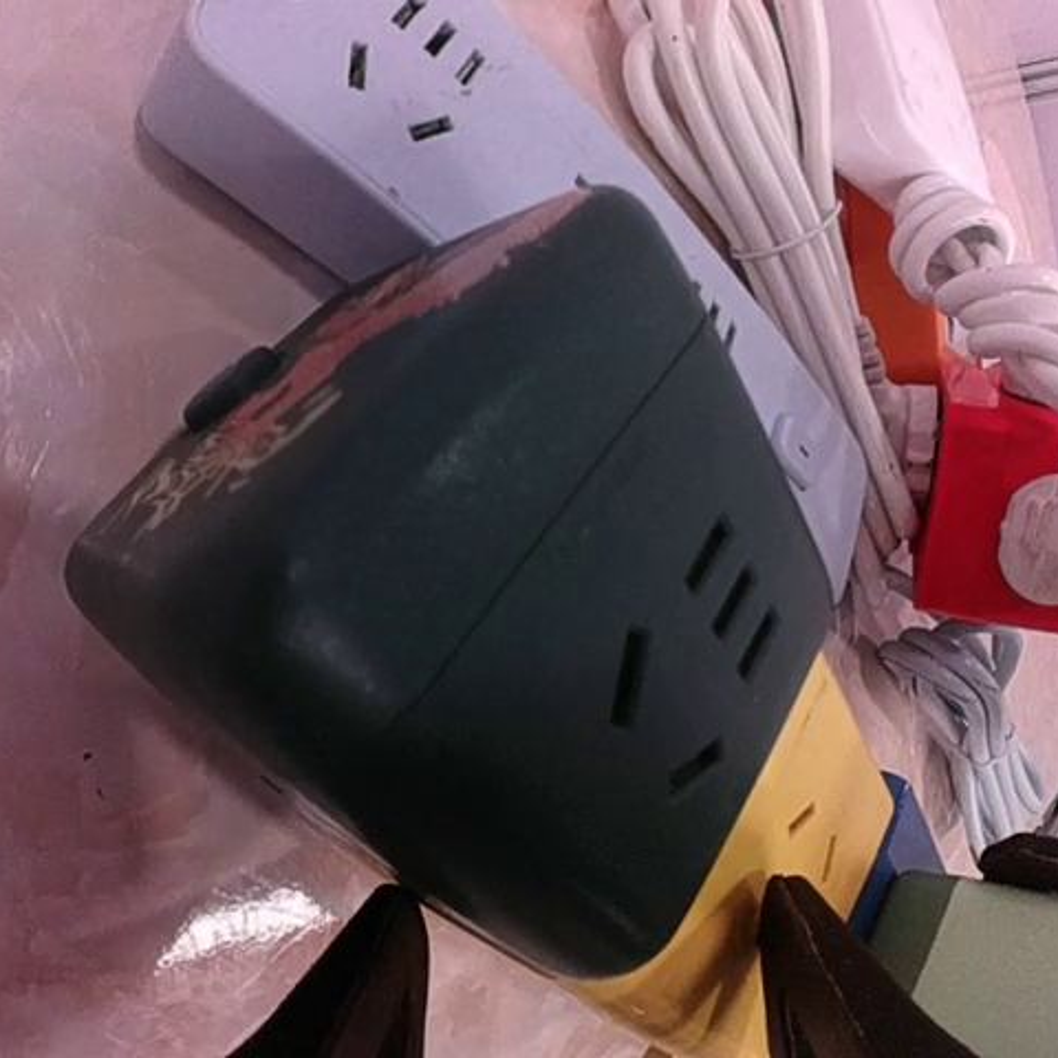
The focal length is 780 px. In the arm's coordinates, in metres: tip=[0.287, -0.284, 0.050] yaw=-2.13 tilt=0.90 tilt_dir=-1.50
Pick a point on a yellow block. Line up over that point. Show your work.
Yellow block: pixel (814, 816)
Where the gripper would land: (589, 916)
Gap right in the image ≈ 0.032 m
Gap up in the image ≈ 0.009 m
Image right, in the arm's axes = (cos(yaw), sin(yaw)) = (cos(-2.13), sin(-2.13)) = (-0.531, -0.848)
Image up, in the arm's axes = (-sin(yaw), cos(yaw)) = (0.848, -0.531)
Move = gap right * image right + gap up * image up = 0.032 * (-0.531, -0.848) + 0.009 * (0.848, -0.531) = (-0.009, -0.032) m
Goal = tip + move = (0.287, -0.284) + (-0.009, -0.032) = (0.278, -0.316) m
Length of the move = sqrt((-0.009)^2 + (-0.032)^2) = 0.033 m
Already lined up (within 0.02 m)? 0.033 >= 0.02, so no
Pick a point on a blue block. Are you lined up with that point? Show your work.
Blue block: pixel (909, 849)
Where the gripper would land: (589, 916)
Gap right in the image ≈ 0.070 m
Gap up in the image ≈ -0.010 m, ignoring height (the point only appears above the landing spot because of the viewpoint)
Image right, in the arm's axes = (cos(yaw), sin(yaw)) = (cos(-2.13), sin(-2.13)) = (-0.531, -0.848)
Image up, in the arm's axes = (-sin(yaw), cos(yaw)) = (0.848, -0.531)
Move = gap right * image right + gap up * image up = 0.070 * (-0.531, -0.848) + (-0.010) * (0.848, -0.531) = (-0.046, -0.054) m
Goal = tip + move = (0.287, -0.284) + (-0.046, -0.054) = (0.241, -0.338) m
Length of the move = sqrt((-0.046)^2 + (-0.054)^2) = 0.071 m
Lined up (within 0.02 m)? 0.071 >= 0.02, so no
